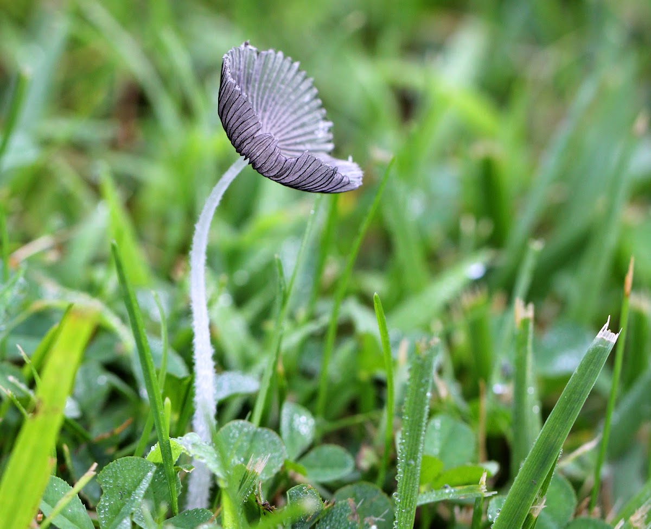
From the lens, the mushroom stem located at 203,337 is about 4 in away.
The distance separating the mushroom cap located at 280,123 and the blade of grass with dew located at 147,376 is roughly 1 in.
